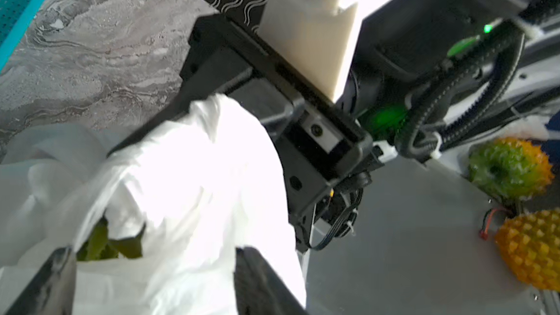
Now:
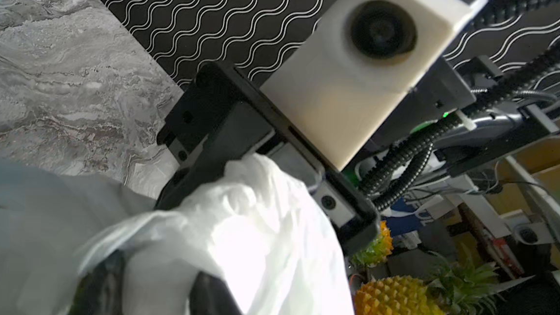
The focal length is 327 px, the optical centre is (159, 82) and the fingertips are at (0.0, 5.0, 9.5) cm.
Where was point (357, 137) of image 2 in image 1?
[337, 67]
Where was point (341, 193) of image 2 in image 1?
[330, 120]
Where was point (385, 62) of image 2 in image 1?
out of view
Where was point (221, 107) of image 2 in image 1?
[205, 56]
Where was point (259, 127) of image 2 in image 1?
[236, 68]
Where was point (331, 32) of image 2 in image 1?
out of view
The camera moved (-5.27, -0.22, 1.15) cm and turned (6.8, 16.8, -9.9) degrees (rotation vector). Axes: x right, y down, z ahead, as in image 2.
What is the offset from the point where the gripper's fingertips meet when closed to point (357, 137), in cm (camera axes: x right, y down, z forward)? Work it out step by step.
Match in image 1: (337, 67)
Lens distortion: small
With the camera's turn undone = (337, 67) rotated by (-6.8, -16.8, 9.9) degrees = (225, 126)
Parallax in x = 225 - 357 = -132 px
Pixels from centre = 225 - 159 = 66 px
Depth = (focal length * move right - pixels from centre * move ahead) / parallax = (327 * (-5.27) - 66 * 1.15) / (-132) = (-1723.29 - 75.9) / (-132) = -1799.19 / (-132) = 13.6 cm
Right of the camera = (x - centre x) * depth / focal length = (357 - 159) * 13.6 / 327 = 8.2 cm
Down from the camera = (y - centre y) * depth / focal length = (137 - 82) * 13.6 / 327 = 2.3 cm
From the fingertips = (right, down, depth) - fingertips = (8.2, 2.3, 13.6) - (0.0, 5.0, 9.5) = (8.2, -2.7, 4.1) cm
Is that point where the fingertips would close? no
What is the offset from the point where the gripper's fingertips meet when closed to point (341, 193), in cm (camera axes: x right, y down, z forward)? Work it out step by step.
Match in image 1: (330, 120)
Lens distortion: small
With the camera's turn undone = (330, 120) rotated by (-6.8, -16.8, 9.9) degrees = (213, 174)
Parallax in x = 213 - 341 = -128 px
Pixels from centre = 213 - 159 = 54 px
Depth = (focal length * move right - pixels from centre * move ahead) / parallax = (327 * (-5.27) - 54 * 1.15) / (-128) = (-1723.29 - 62.1) / (-128) = -1785.39 / (-128) = 13.9 cm
Right of the camera: about 7.8 cm
Down from the camera: about 4.4 cm
From the fingertips = (right, down, depth) - fingertips = (7.8, 4.4, 13.9) - (0.0, 5.0, 9.5) = (7.8, -0.6, 4.4) cm
Is that point where the fingertips would close? no
